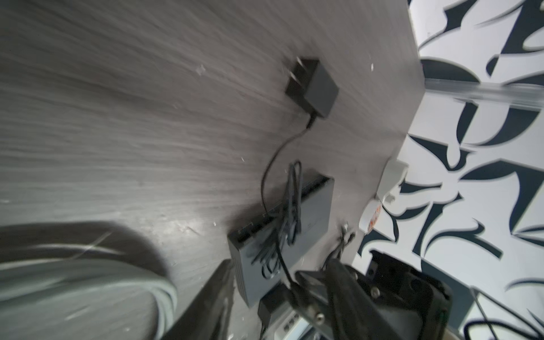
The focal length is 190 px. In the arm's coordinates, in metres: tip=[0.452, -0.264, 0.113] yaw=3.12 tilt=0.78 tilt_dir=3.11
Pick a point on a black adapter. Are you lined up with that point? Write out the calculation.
Black adapter: pixel (312, 89)
Where the gripper would land if it went straight down: (194, 190)
Gap right in the picture ≈ 0.109 m
Gap up in the picture ≈ 0.065 m
Picture right, in the arm's axes = (cos(yaw), sin(yaw)) = (cos(3.12), sin(3.12)) = (-1.000, 0.022)
Picture up, in the arm's axes = (-sin(yaw), cos(yaw)) = (-0.022, -1.000)
Move = gap right × picture right + gap up × picture up = 0.109 × (-1.000, 0.022) + 0.065 × (-0.022, -1.000) = (-0.110, -0.063) m
New position = tip + move = (0.452, -0.264) + (-0.110, -0.063) = (0.342, -0.327) m
Distance to move = √((-0.110)² + (-0.063)²) = 0.127 m
Lined up (within 0.02 m)? 0.127 ≥ 0.02, so no
